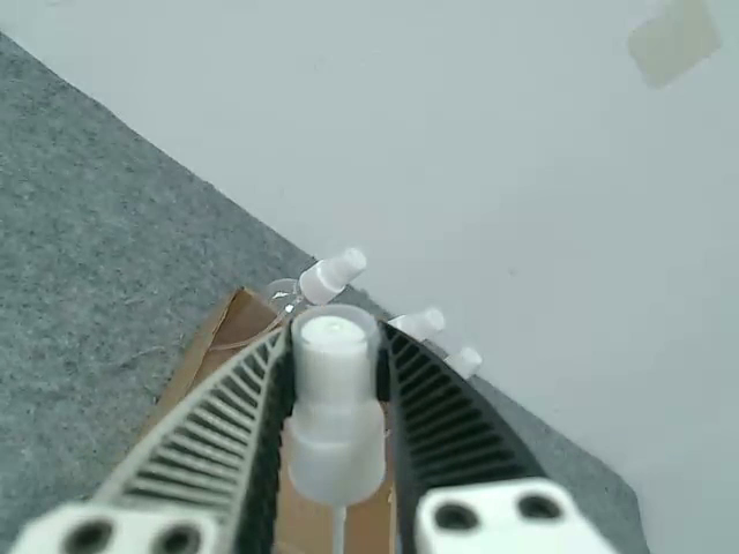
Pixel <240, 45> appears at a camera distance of 43 centimeters.
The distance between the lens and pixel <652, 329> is 63 centimeters.
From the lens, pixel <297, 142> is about 48 centimeters away.
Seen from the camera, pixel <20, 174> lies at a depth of 35 centimeters.
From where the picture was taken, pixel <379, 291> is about 59 centimeters away.
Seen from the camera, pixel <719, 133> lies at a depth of 48 centimeters.
